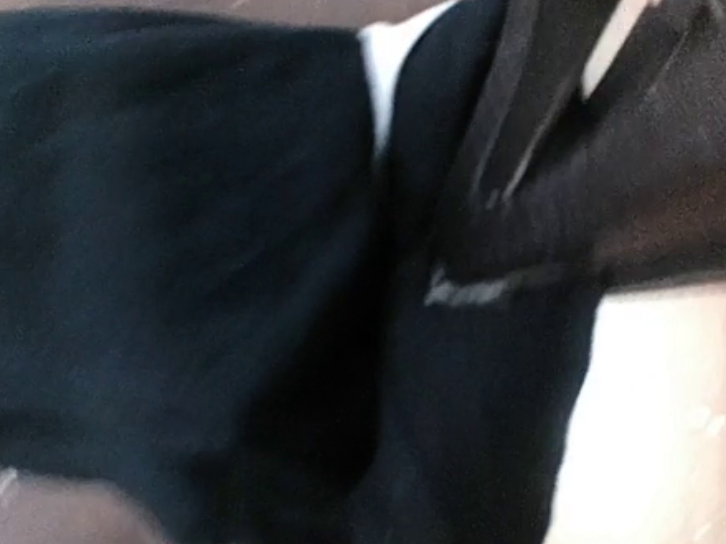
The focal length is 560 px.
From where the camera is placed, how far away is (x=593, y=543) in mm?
112

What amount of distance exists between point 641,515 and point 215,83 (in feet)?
0.43

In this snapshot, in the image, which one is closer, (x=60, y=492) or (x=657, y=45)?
(x=657, y=45)

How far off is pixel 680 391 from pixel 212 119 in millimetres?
119

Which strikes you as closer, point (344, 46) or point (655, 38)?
point (655, 38)

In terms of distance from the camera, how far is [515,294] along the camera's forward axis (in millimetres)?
83

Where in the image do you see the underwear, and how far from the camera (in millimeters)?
[162, 259], 89 millimeters

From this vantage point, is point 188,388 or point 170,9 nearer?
point 188,388

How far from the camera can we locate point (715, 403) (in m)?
0.12

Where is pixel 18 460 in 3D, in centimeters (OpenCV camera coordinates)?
(-7.3, 3.8, 9.7)

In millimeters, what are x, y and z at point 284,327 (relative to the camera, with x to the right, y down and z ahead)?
(-13, 9, 93)

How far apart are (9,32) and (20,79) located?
0.02 m

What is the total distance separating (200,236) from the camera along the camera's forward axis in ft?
0.30

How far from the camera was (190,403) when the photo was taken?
0.09 metres

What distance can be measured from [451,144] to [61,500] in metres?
0.11

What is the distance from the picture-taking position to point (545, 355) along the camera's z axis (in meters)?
0.08

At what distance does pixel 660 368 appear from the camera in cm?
11.6

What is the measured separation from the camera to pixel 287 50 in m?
0.10
